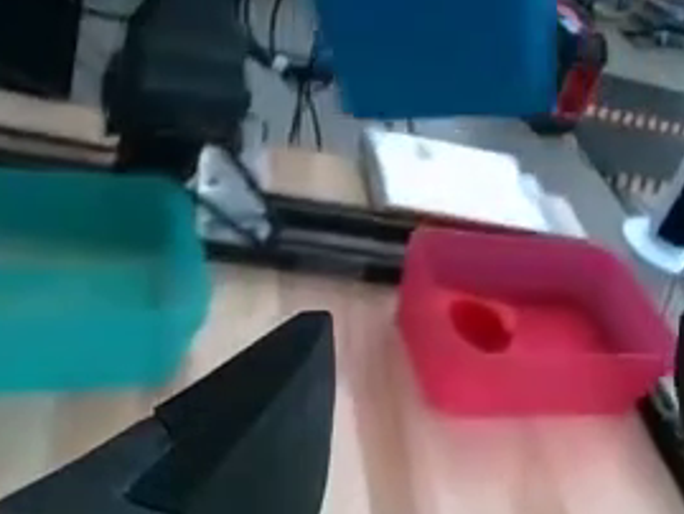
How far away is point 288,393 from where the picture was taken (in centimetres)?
8.3

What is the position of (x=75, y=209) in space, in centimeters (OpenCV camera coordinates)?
(-17.3, -3.2, 56.0)

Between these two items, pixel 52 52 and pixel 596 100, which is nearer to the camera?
pixel 52 52

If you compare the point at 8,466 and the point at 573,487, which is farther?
the point at 573,487

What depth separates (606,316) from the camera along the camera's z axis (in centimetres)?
64.9

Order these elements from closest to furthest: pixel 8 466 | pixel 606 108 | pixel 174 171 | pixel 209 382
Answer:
pixel 209 382, pixel 8 466, pixel 174 171, pixel 606 108

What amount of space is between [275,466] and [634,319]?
58.8cm

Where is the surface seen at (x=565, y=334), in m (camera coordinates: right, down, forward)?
(0.179, 0.061, 0.648)

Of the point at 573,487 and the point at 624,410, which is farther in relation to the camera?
the point at 624,410

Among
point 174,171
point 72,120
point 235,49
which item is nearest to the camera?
point 235,49

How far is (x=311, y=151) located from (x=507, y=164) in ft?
0.644

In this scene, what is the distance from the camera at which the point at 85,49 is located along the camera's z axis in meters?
0.937

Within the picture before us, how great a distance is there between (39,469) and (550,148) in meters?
2.613

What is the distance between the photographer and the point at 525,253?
0.641m

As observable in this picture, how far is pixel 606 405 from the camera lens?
0.585 metres

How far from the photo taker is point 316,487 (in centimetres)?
9.7

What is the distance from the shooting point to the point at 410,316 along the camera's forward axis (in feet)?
1.912

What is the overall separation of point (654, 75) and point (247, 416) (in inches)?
163.87

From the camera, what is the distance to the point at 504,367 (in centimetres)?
52.5

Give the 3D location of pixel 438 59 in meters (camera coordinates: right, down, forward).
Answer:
(0.013, -0.026, 0.106)

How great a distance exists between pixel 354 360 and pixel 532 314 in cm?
17.0

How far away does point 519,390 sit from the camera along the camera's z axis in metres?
0.545

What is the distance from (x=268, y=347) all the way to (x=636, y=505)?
19.91 inches
